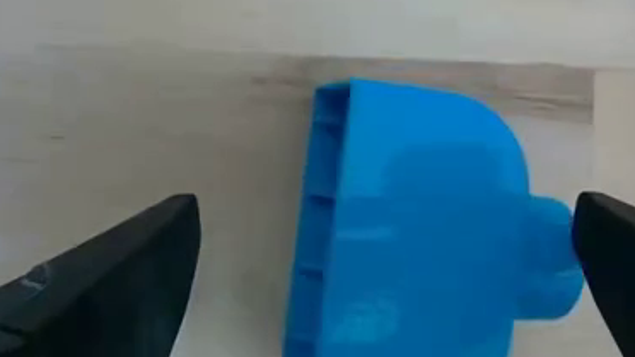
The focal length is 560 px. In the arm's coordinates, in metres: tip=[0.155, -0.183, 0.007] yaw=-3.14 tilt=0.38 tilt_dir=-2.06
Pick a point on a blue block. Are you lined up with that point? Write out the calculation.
Blue block: at (401, 258)
Spot straight below the gripper: (401, 221)
Gap right in the picture: about -0.003 m
Gap up in the picture: about -0.005 m
Picture right, in the arm's axes = (cos(yaw), sin(yaw)) = (cos(-3.14), sin(-3.14)) = (-1.000, -0.002)
Picture up, in the arm's axes = (-sin(yaw), cos(yaw)) = (0.002, -1.000)
Move = gap right * picture right + gap up * picture up = -0.003 * (-1.000, -0.002) + (-0.005) * (0.002, -1.000) = (0.003, 0.005) m
New position = tip + move = (0.155, -0.183) + (0.003, 0.005) = (0.158, -0.178) m
Length of the move = sqrt(0.003^2 + 0.005^2) = 0.006 m
Lined up (within 0.02 m)? 0.006 < 0.02, so yes
